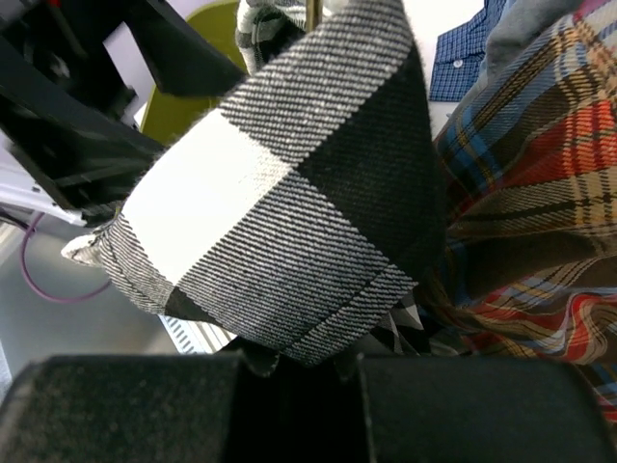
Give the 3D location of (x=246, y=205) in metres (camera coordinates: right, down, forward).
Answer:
(-0.012, -0.005, 0.070)

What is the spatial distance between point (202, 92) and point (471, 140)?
205 mm

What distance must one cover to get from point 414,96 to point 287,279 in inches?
1.58

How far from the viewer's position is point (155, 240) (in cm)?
7.6

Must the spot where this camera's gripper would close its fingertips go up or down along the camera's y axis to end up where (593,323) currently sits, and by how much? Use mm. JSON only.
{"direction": "down", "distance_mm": 47}

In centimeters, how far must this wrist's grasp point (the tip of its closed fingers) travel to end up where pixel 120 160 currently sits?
12.2

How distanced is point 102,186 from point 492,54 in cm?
21.4

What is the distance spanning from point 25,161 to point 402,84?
19.2cm

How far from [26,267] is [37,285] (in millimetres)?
61

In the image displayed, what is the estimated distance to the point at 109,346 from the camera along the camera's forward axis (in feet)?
2.12

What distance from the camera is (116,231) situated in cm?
7.9

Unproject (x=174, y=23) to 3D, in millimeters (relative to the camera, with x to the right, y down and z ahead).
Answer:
(-88, -136, 239)

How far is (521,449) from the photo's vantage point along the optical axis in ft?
0.10

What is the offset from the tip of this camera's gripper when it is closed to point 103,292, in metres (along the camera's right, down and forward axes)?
(-0.379, 0.085, 0.535)

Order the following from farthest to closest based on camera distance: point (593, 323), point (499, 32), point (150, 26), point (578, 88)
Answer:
point (593, 323)
point (150, 26)
point (499, 32)
point (578, 88)

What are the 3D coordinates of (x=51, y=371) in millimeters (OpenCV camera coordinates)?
(-23, 12, 33)

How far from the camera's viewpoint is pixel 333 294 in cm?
7.4

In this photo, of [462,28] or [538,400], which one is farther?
[462,28]

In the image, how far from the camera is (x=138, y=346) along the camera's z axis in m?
0.62

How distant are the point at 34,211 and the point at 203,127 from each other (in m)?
0.94

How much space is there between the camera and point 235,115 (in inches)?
2.65

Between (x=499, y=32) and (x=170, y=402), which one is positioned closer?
(x=170, y=402)

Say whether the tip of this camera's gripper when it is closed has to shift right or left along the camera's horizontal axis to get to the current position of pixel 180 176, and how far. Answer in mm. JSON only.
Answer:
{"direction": "left", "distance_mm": 23}

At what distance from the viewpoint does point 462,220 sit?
0.494 ft

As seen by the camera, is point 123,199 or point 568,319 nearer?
point 123,199

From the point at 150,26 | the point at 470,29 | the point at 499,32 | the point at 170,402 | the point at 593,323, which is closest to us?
the point at 170,402

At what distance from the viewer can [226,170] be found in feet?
0.23
